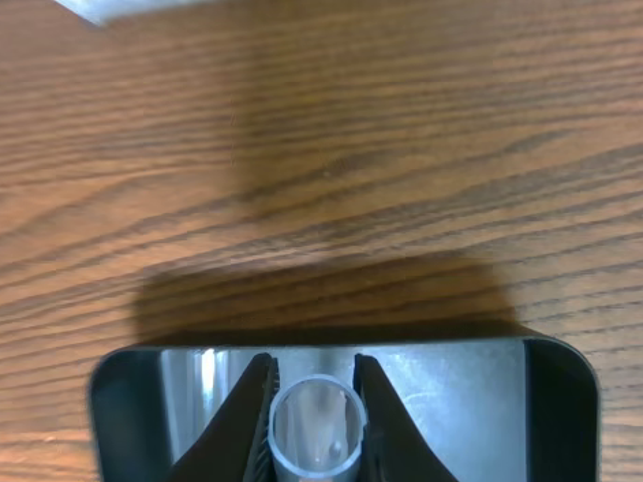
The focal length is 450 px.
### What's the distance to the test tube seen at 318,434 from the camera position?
7.2 cm.

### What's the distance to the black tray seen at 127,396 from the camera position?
18.8 cm.

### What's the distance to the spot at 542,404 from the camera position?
18.2 cm.

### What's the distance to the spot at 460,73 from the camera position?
18.7 cm.

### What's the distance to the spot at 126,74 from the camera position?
20.2 cm.

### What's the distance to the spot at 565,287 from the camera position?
19.1 cm.

